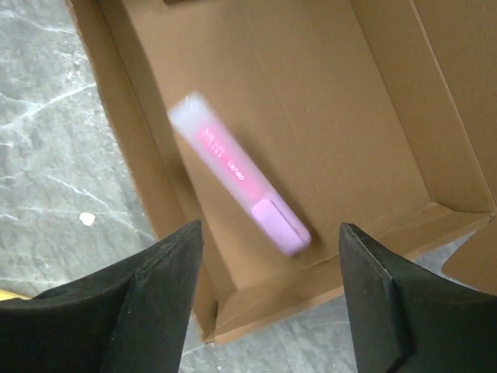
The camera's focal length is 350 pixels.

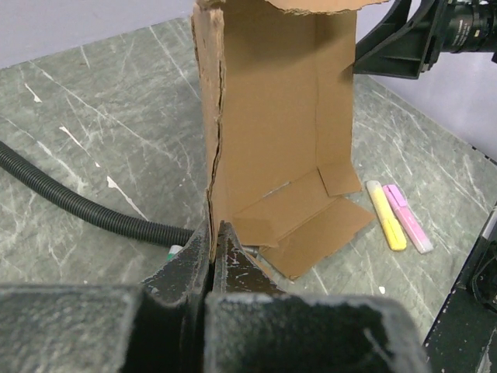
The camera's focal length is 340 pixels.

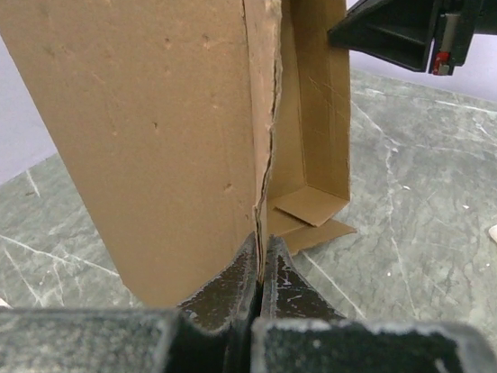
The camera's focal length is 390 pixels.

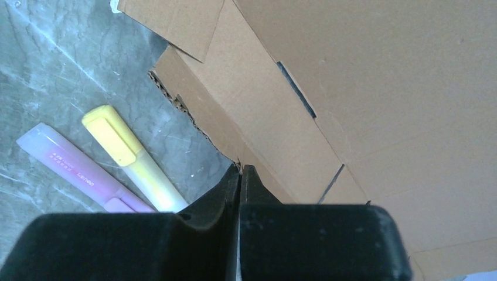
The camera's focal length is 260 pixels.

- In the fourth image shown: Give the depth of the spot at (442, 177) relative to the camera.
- 26.2 cm
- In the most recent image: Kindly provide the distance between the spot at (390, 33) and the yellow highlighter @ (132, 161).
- 22.4 cm
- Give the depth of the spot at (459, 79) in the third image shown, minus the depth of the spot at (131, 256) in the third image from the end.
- 23.8 cm
